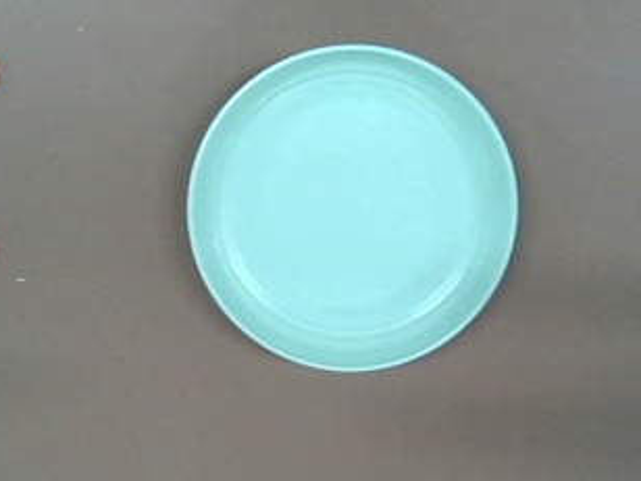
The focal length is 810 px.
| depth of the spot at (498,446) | 54 centimetres |
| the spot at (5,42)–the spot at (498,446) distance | 41 centimetres |
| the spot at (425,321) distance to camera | 51 centimetres |
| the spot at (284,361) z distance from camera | 53 centimetres |
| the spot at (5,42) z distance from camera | 50 centimetres |
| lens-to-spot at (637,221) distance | 51 centimetres |
